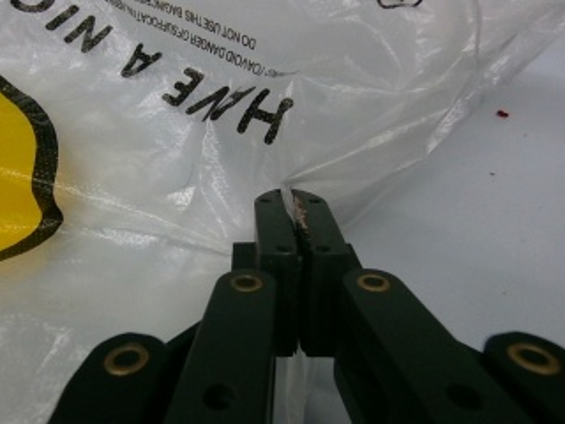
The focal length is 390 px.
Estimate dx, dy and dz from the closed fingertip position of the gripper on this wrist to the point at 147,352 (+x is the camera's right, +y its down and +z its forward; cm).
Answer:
(-2.1, 1.5, -5.5)

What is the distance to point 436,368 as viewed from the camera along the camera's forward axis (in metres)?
0.056

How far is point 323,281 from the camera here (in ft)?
0.265

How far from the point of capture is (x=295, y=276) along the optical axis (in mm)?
81

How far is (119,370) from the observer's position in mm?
54

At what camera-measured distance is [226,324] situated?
2.48 inches

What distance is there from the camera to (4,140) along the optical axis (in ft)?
0.426

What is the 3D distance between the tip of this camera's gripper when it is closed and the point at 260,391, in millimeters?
64

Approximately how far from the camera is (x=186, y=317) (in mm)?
97

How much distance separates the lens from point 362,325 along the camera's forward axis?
6.6cm

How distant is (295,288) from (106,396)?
0.138 feet

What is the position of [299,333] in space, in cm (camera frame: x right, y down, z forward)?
(0.3, 2.6, 8.3)

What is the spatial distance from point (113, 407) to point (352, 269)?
0.052m

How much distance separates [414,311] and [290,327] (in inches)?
1.01

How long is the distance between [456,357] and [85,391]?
0.173 feet

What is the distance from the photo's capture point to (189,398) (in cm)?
4.9

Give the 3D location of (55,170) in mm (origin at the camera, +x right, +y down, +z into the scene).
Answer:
(-73, -13, 117)

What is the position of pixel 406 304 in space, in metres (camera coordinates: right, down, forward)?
(0.022, 0.016, 0.069)

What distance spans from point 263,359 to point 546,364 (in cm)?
4.1

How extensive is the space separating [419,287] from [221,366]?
84 mm
